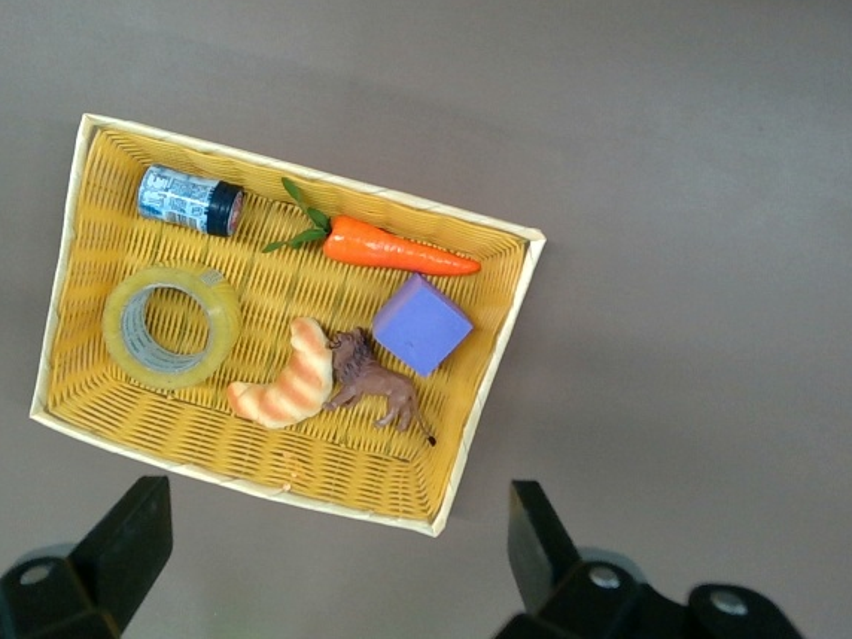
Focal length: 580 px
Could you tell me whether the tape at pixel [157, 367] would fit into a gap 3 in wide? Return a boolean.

False

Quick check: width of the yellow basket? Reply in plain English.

About 15.2 in.

